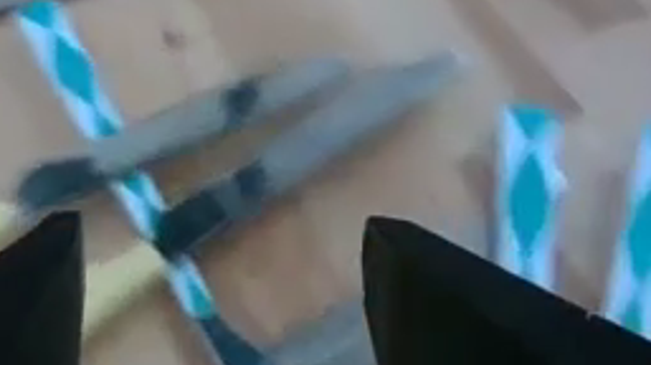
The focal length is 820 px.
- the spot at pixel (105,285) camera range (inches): 7.8
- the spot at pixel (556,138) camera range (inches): 9.6
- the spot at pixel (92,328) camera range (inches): 7.7
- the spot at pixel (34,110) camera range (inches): 9.3
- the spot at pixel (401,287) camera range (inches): 3.8
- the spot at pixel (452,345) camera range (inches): 3.4
